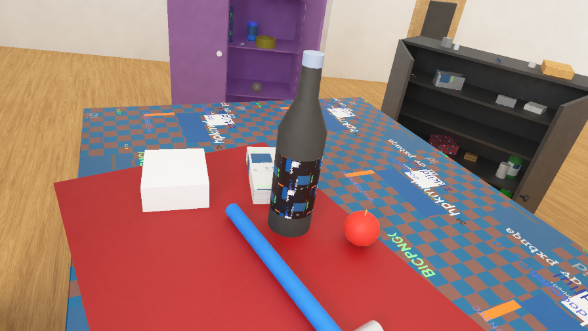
In the depth comparison of the bottle at [298, 154] and the box at [174, 180], the closer one is the bottle.
The distance from the spot at [294, 157] to the box at [174, 180] is 22.9 centimetres.
In the real scene, the bottle at [298, 154] and the spot at [305, 132] are separated by 3.5 centimetres, point to point.
distance from the spot at [322, 217] to the spot at [295, 150] is roughly 19.3 centimetres
The spot at [147, 159] and the spot at [297, 171] are 30.3 centimetres apart.
